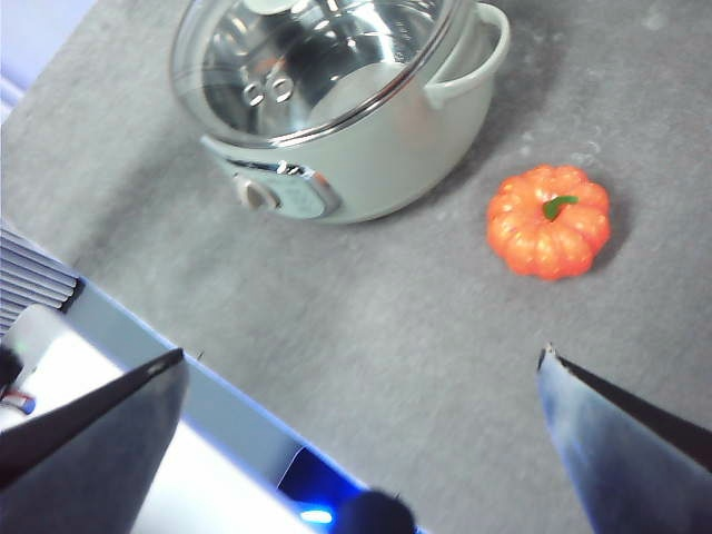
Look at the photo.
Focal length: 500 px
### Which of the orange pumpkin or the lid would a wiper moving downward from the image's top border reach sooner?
The lid.

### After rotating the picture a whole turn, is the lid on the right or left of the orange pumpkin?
Left.

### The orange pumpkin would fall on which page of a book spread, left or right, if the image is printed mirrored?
Left.

